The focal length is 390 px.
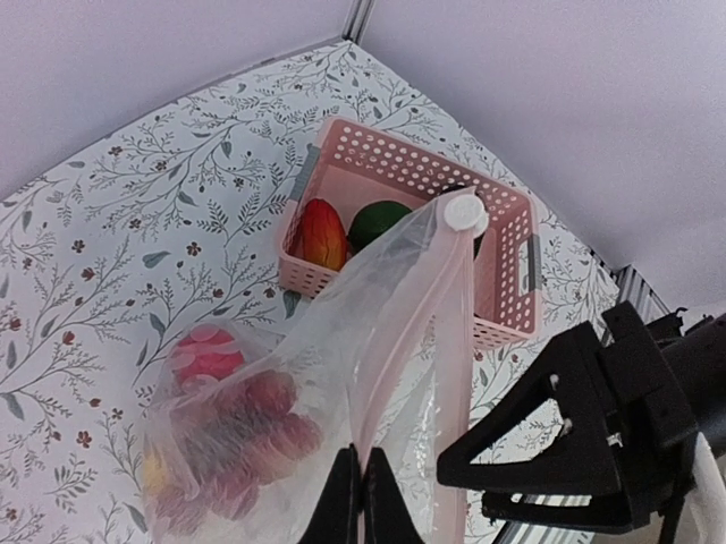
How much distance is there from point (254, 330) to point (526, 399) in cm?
30.2

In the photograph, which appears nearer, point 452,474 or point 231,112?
point 452,474

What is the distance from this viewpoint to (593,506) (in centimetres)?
13.5

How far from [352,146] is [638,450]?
0.44 meters

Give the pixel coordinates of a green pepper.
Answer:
(378, 222)

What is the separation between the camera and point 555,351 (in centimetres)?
13.7

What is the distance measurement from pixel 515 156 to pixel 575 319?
321 mm

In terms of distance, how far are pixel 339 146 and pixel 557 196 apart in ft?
1.43

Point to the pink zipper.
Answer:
(456,330)

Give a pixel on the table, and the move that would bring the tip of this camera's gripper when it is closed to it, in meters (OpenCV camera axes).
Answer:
(102, 227), offset (-0.298, -0.098, 0.286)

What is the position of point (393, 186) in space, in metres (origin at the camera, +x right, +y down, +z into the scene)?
(0.046, -0.110, 0.516)

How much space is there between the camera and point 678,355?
11.5 cm

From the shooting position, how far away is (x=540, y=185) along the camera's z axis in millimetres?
666

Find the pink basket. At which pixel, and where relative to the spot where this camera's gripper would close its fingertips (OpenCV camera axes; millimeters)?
(397, 158), offset (48, -190, 381)

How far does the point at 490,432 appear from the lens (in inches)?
5.59

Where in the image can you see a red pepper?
(320, 231)

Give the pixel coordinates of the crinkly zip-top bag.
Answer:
[385, 295]

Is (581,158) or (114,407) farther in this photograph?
(581,158)

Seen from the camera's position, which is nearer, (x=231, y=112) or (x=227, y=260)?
(x=227, y=260)

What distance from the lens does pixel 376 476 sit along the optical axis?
0.08m

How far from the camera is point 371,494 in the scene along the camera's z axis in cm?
7.1

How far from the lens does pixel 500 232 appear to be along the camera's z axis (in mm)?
520

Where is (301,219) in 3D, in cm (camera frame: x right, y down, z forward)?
(-6.4, -5.3, 42.1)
